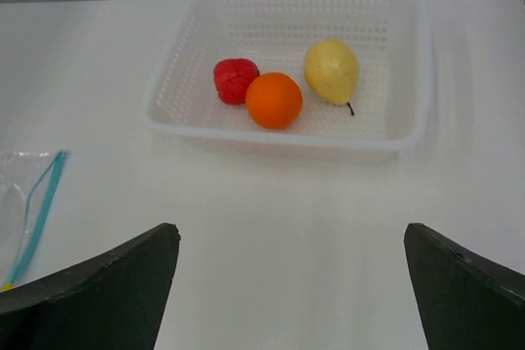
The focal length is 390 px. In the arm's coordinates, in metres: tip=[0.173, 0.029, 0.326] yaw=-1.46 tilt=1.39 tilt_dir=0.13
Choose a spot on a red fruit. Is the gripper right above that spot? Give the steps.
Red fruit: pixel (234, 74)
Where the gripper would land: (325, 338)
Error right in the picture ≈ -0.111 m
Error up in the picture ≈ 0.332 m
Picture right, in the arm's axes = (cos(yaw), sin(yaw)) = (cos(-1.46), sin(-1.46)) = (0.111, -0.994)
Picture up, in the arm's axes = (-sin(yaw), cos(yaw)) = (0.994, 0.111)
Move = error right × picture right + error up × picture up = -0.111 × (0.111, -0.994) + 0.332 × (0.994, 0.111) = (0.318, 0.147) m
New position = tip + move = (0.173, 0.029) + (0.318, 0.147) = (0.491, 0.176) m
Length of the move = √(0.318² + 0.147²) = 0.350 m
Lined up (within 0.02 m)? 0.350 ≥ 0.02, so no
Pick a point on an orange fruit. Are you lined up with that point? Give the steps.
Orange fruit: pixel (274, 97)
Where the gripper would land: (325, 338)
Error right in the picture ≈ -0.052 m
Error up in the picture ≈ 0.281 m
Picture right, in the arm's axes = (cos(yaw), sin(yaw)) = (cos(-1.46), sin(-1.46)) = (0.111, -0.994)
Picture up, in the arm's axes = (-sin(yaw), cos(yaw)) = (0.994, 0.111)
Move = error right × picture right + error up × picture up = -0.052 × (0.111, -0.994) + 0.281 × (0.994, 0.111) = (0.274, 0.083) m
New position = tip + move = (0.173, 0.029) + (0.274, 0.083) = (0.447, 0.112) m
Length of the move = √(0.274² + 0.083²) = 0.286 m
Lined up (within 0.02 m)? 0.286 ≥ 0.02, so no
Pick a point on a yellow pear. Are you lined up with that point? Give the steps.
Yellow pear: pixel (331, 65)
Where the gripper would land: (325, 338)
Error right in the picture ≈ 0.023 m
Error up in the picture ≈ 0.328 m
Picture right, in the arm's axes = (cos(yaw), sin(yaw)) = (cos(-1.46), sin(-1.46)) = (0.111, -0.994)
Picture up, in the arm's axes = (-sin(yaw), cos(yaw)) = (0.994, 0.111)
Move = error right × picture right + error up × picture up = 0.023 × (0.111, -0.994) + 0.328 × (0.994, 0.111) = (0.329, 0.014) m
New position = tip + move = (0.173, 0.029) + (0.329, 0.014) = (0.502, 0.043) m
Length of the move = √(0.329² + 0.014²) = 0.329 m
Lined up (within 0.02 m)? 0.329 ≥ 0.02, so no
